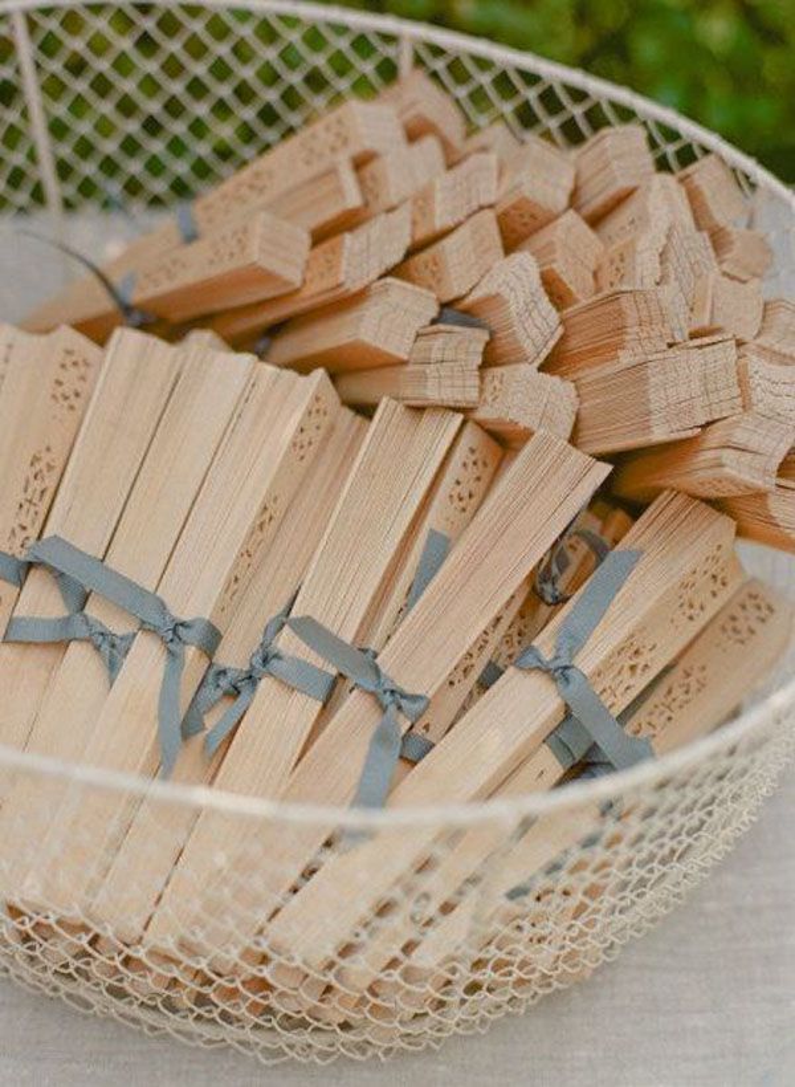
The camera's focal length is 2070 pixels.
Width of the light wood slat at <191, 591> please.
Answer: 2.4 centimetres
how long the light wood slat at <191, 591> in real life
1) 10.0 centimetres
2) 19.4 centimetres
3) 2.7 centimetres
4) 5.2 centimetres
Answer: 2) 19.4 centimetres
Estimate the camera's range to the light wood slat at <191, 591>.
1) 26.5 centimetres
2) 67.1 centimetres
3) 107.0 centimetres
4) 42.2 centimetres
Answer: 2) 67.1 centimetres
